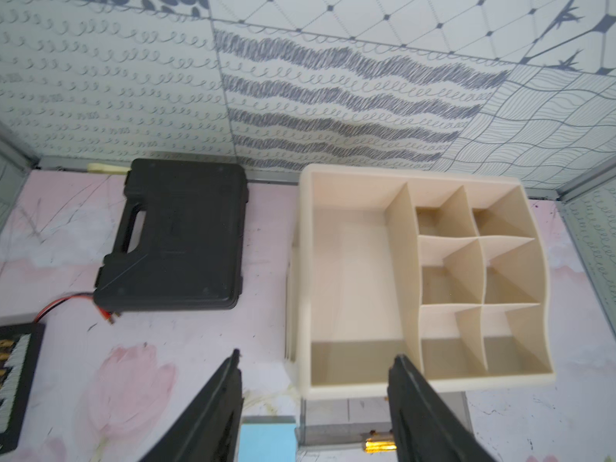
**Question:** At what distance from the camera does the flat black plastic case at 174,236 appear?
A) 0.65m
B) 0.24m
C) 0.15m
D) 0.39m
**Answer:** D

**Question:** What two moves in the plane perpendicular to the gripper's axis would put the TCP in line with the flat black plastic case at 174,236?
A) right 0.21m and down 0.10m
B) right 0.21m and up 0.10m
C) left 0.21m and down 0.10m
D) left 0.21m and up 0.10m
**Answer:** C

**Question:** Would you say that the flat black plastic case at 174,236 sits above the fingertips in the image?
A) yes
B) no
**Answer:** A

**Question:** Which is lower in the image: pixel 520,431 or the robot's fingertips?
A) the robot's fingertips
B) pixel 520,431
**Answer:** B

